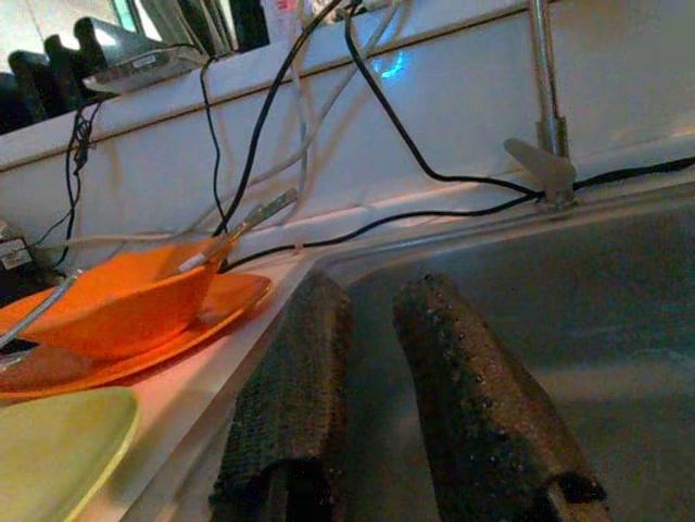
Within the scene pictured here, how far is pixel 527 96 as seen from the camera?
0.435 metres

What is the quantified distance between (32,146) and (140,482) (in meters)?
0.548

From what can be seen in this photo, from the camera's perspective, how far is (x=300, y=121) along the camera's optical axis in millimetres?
482

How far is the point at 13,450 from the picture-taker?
0.689ft

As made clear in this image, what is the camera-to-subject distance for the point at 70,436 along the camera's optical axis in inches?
8.67

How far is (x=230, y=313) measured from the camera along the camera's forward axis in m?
0.350

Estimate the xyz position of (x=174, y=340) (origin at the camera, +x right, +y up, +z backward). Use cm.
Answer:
(-13.8, -6.7, -34.8)

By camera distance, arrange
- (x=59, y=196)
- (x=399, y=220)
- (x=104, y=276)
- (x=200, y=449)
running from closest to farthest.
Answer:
(x=200, y=449) < (x=104, y=276) < (x=399, y=220) < (x=59, y=196)

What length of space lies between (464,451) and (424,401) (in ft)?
0.051

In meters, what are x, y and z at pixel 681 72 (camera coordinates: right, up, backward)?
(0.330, 0.182, -0.424)

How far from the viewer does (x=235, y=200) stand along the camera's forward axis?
0.472 meters

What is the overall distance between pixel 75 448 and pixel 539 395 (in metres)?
0.230

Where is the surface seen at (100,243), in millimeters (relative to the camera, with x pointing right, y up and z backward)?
(-334, 19, -588)

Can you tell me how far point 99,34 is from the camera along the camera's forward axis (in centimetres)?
55.7

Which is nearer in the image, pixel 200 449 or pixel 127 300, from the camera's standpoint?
pixel 200 449

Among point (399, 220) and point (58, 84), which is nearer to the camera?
point (399, 220)

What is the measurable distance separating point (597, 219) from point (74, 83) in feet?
2.155

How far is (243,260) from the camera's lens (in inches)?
21.36

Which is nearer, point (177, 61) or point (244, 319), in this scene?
point (244, 319)

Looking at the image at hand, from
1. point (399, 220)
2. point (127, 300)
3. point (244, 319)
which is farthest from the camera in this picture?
point (399, 220)

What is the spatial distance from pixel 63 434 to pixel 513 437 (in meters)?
0.244

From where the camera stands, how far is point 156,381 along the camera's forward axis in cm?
29.6
